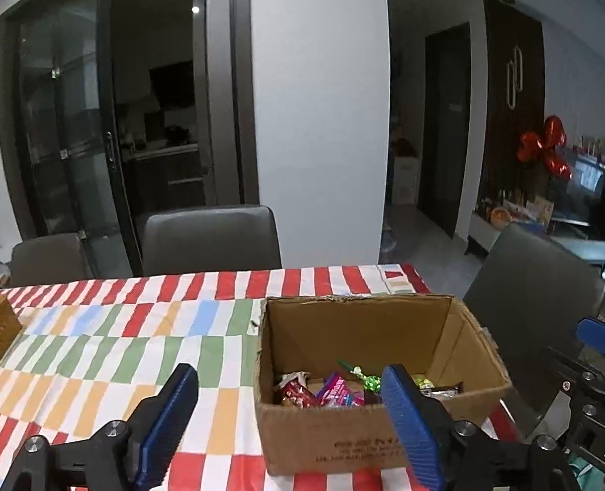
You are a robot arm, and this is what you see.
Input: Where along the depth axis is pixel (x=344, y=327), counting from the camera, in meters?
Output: Pixel (x=344, y=327) is at a depth of 0.35 m.
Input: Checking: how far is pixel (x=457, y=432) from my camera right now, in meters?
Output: Seen from the camera, pixel (x=457, y=432) lies at a depth of 0.06 m.
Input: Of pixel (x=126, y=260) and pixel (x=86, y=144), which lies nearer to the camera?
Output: Measured from the camera, the closer of pixel (x=126, y=260) and pixel (x=86, y=144) is pixel (x=86, y=144).
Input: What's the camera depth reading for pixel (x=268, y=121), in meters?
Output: Along the camera's viewing axis, pixel (x=268, y=121) is 1.26 m out.
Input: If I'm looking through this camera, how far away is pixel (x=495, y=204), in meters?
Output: Relative to the camera, pixel (x=495, y=204) sits at a depth of 2.08 m.
